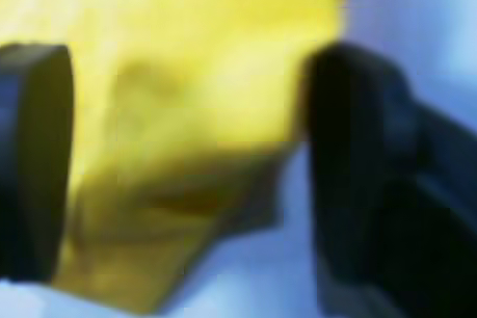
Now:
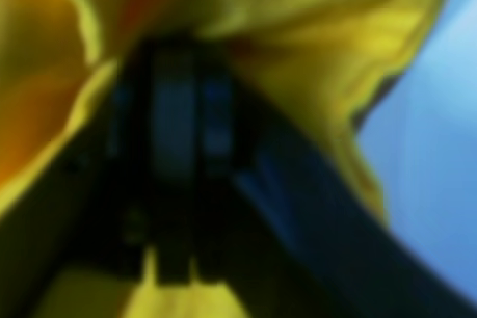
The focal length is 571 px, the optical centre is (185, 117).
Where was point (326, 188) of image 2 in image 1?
on the gripper
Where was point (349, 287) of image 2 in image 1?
on the gripper
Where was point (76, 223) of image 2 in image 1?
on the gripper
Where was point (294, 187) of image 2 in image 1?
on the gripper
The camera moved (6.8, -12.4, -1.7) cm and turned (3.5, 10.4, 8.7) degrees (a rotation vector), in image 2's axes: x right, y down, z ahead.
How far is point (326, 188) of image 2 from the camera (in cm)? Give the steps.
In image 1: it moves with the camera, so can't triangulate
Estimated depth ≈ 7.7 cm
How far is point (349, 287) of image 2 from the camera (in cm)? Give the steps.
In image 1: it moves with the camera, so can't triangulate
Estimated depth ≈ 6.1 cm
